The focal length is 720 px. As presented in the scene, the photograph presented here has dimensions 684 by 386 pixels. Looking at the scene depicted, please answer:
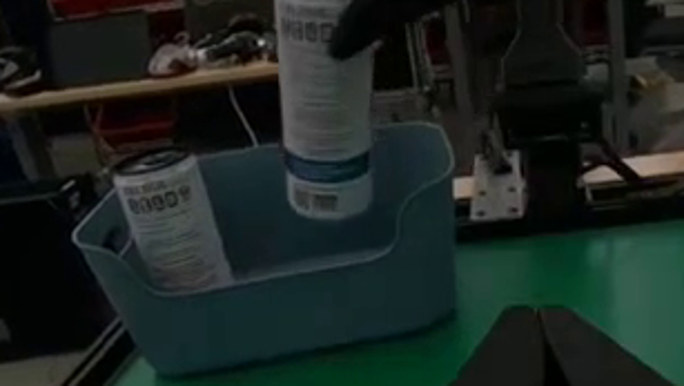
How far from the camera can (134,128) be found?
11.543ft

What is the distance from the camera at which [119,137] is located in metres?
3.554

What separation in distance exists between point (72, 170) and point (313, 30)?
3313mm

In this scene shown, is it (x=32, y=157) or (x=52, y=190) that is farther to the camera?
(x=32, y=157)

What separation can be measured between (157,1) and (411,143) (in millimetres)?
3189

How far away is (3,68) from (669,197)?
284.9 centimetres

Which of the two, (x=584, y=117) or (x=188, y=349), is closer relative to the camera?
(x=188, y=349)

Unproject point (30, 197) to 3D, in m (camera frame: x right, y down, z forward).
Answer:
(-0.944, 0.017, 2.403)

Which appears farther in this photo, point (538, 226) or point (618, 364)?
point (538, 226)

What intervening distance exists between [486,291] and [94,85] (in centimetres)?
231.6

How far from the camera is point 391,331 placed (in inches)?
20.91

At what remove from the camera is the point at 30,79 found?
2859mm

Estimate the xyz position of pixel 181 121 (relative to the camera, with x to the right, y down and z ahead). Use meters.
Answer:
(-0.602, -0.273, 2.933)

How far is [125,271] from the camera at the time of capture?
51.1 centimetres

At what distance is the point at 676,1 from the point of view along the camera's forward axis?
2737 millimetres

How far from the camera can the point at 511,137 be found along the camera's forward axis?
64.2cm

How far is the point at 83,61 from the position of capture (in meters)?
2.695
